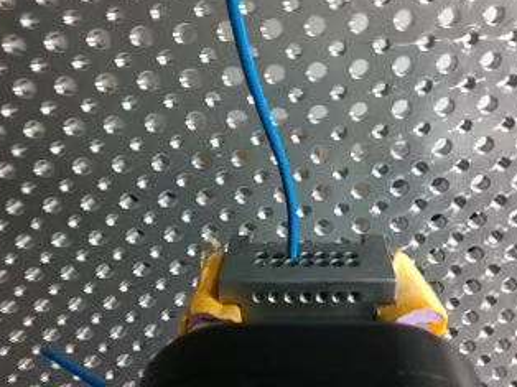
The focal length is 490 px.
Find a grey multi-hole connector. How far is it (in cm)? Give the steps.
Pixel: (331, 284)
Edge pixels: (219, 280), (394, 278)
Size in the image = sqrt((394 - 219)^2 + (280 - 278)^2) = 175 px
True size: about 4.1 cm
Distance = focal length * true size / size in the image = 490 * 4.1 / 175 = 11.5 cm
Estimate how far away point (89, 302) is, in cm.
28.2
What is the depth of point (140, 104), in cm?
24.1
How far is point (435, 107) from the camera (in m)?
0.241
